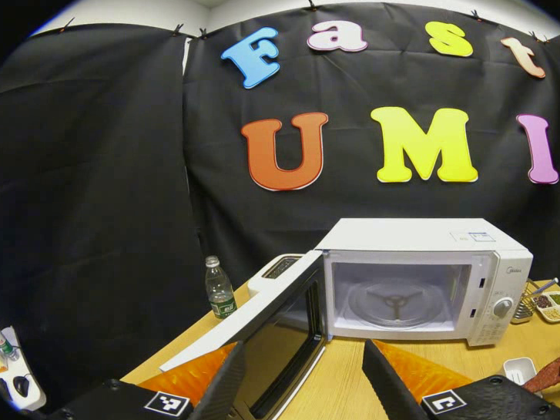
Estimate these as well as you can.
For the log: distance between the microwave oven at column 427, row 280 and the microwave door at column 269, row 346? A rough figure will do.
49 cm or so.

Determine whether pixel column 474, row 116 is located at a distance greater than 100 cm from the camera.
Nope.

Who's closer to the camera, the microwave door at column 269, row 346 or the microwave oven at column 427, row 280?
The closer one is the microwave door.

What's the range from the camera to pixel column 410, row 130? A rough figure will do.
Looks like 68 cm.

pixel column 432, row 72 vs pixel column 232, row 100, which is further away
The farther one is pixel column 232, row 100.

